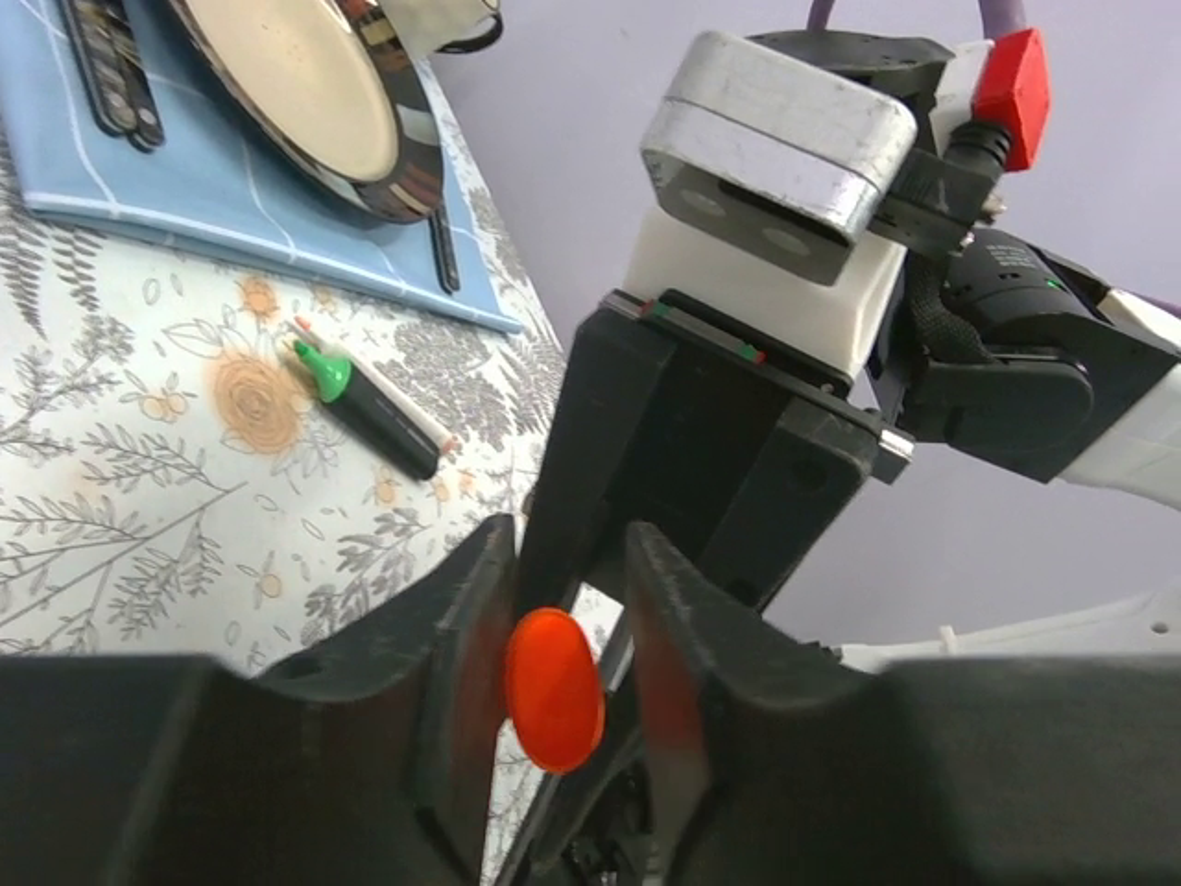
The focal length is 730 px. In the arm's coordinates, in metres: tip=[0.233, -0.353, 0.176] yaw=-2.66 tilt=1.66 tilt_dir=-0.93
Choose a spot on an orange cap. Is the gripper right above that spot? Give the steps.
Orange cap: at (556, 696)
Spot straight below the gripper: (81, 730)
Error right in the image ≈ 0.001 m
Error up in the image ≈ -0.035 m (measured in the arm's xy plane; from this camera angle, the point appears above the landing spot)
Image right, in the arm's axes = (cos(yaw), sin(yaw)) = (cos(-2.66), sin(-2.66)) = (-0.886, -0.463)
Image up, in the arm's axes = (-sin(yaw), cos(yaw)) = (0.463, -0.886)
Move = error right × image right + error up × image up = 0.001 × (-0.886, -0.463) + (-0.035) × (0.463, -0.886) = (-0.017, 0.031) m
Target = tip + move = (0.233, -0.353) + (-0.017, 0.031) = (0.216, -0.322) m
Distance to move = √((-0.017)² + 0.031²) = 0.035 m
Lined up (within 0.02 m)? 0.035 ≥ 0.02, so no
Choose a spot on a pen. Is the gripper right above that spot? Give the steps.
Pen: at (301, 327)
Spot straight below the gripper: (81, 730)
Error right in the image ≈ -0.010 m (measured in the arm's xy plane; from this camera angle, the point appears right of the landing spot)
Error up in the image ≈ 0.189 m
Image right, in the arm's axes = (cos(yaw), sin(yaw)) = (cos(-2.66), sin(-2.66)) = (-0.886, -0.463)
Image up, in the arm's axes = (-sin(yaw), cos(yaw)) = (0.463, -0.886)
Move = error right × image right + error up × image up = -0.010 × (-0.886, -0.463) + 0.189 × (0.463, -0.886) = (0.096, -0.163) m
Target = tip + move = (0.233, -0.353) + (0.096, -0.163) = (0.329, -0.516) m
Distance to move = √(0.096² + (-0.163)²) = 0.189 m
Lined up (within 0.02 m)? 0.189 ≥ 0.02, so no
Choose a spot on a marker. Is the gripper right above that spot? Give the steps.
Marker: at (358, 405)
Spot straight below the gripper: (81, 730)
Error right in the image ≈ 0.029 m
Error up in the image ≈ 0.171 m
Image right, in the arm's axes = (cos(yaw), sin(yaw)) = (cos(-2.66), sin(-2.66)) = (-0.886, -0.463)
Image up, in the arm's axes = (-sin(yaw), cos(yaw)) = (0.463, -0.886)
Move = error right × image right + error up × image up = 0.029 × (-0.886, -0.463) + 0.171 × (0.463, -0.886) = (0.053, -0.165) m
Target = tip + move = (0.233, -0.353) + (0.053, -0.165) = (0.286, -0.518) m
Distance to move = √(0.053² + (-0.165)²) = 0.173 m
Lined up (within 0.02 m)? 0.173 ≥ 0.02, so no
